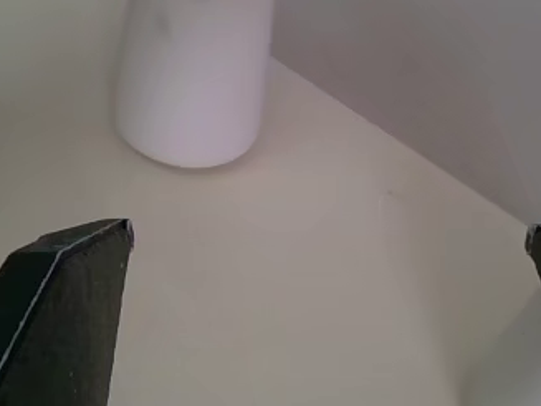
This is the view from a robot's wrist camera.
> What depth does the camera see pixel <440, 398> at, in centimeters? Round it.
approx. 29 cm
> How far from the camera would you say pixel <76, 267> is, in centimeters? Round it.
approx. 8 cm
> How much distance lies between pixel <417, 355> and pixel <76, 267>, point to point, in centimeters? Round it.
approx. 25 cm
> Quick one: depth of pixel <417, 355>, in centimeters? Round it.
approx. 30 cm
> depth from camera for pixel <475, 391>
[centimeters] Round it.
approx. 28 cm
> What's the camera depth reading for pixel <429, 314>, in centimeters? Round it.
approx. 32 cm
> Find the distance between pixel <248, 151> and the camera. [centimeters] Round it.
approx. 37 cm
